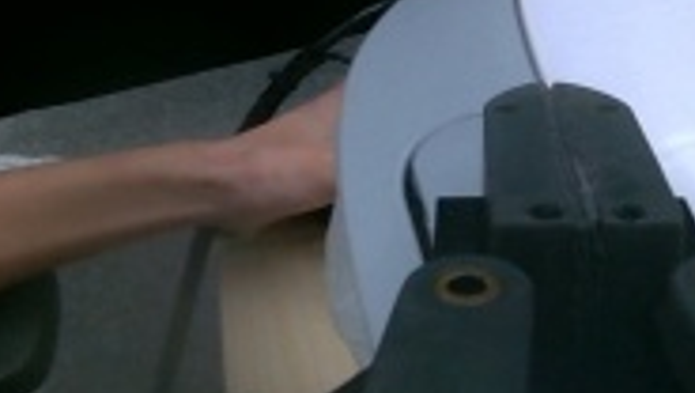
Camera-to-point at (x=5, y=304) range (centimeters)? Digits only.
43.7
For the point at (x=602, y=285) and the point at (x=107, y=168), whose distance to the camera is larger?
point at (x=107, y=168)
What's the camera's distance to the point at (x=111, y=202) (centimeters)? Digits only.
42.0
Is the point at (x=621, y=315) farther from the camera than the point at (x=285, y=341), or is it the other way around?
point at (x=285, y=341)
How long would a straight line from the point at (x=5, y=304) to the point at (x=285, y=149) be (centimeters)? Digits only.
15.2
